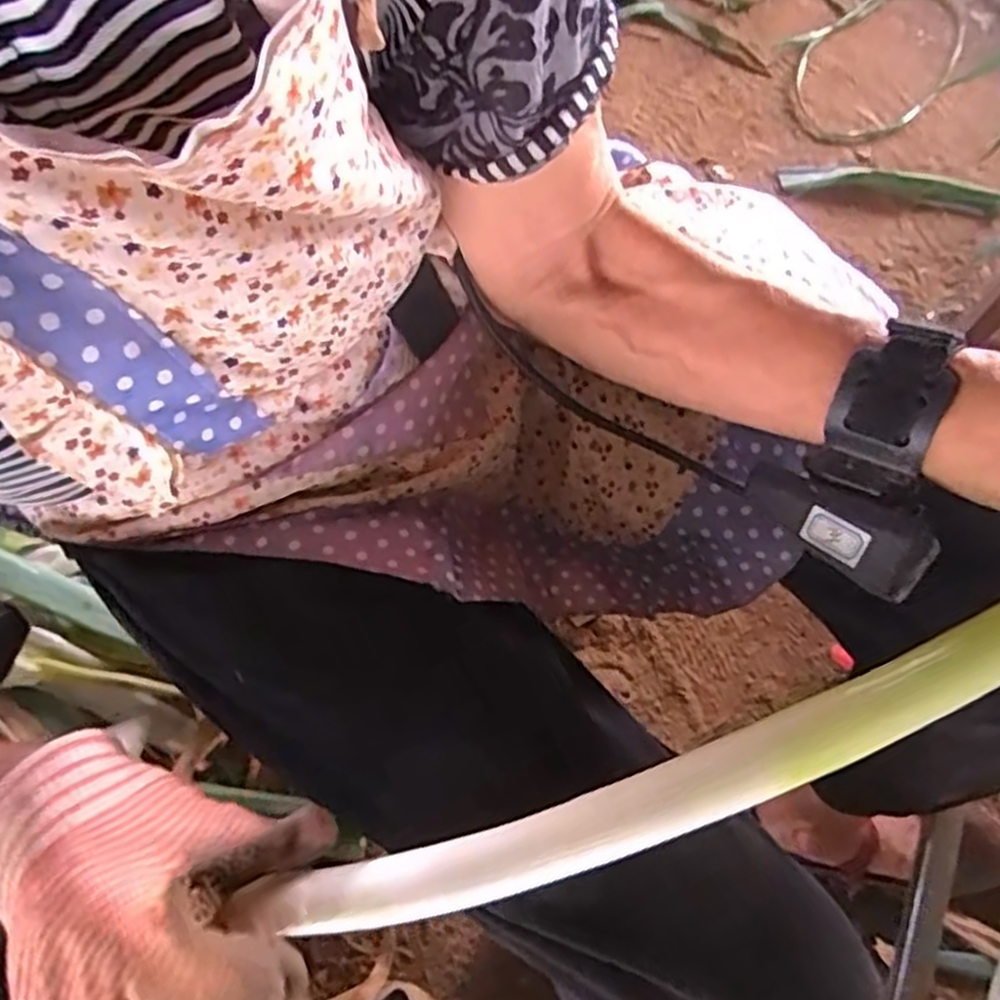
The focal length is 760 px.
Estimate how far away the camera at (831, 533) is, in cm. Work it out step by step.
Edge pixels: (760, 462), (922, 577)
Physical size ≈ 7.9 cm
Size in pixels = √((922 − 760)² + (577 − 462)²) = 199 px
Depth = focal length × physical size / size in pixels = 760 × 7.9 / 199 = 30.2 cm
